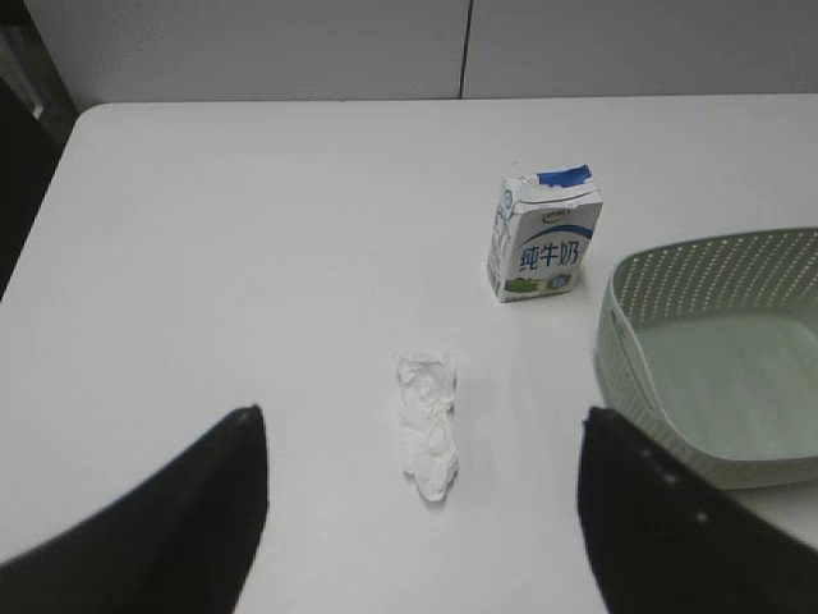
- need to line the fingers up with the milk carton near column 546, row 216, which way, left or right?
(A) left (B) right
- B
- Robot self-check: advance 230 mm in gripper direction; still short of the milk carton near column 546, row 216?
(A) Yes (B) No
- A
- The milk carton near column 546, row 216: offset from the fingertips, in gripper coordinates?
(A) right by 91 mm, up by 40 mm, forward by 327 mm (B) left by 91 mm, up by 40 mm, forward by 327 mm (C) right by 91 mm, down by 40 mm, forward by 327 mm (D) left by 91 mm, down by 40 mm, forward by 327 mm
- C
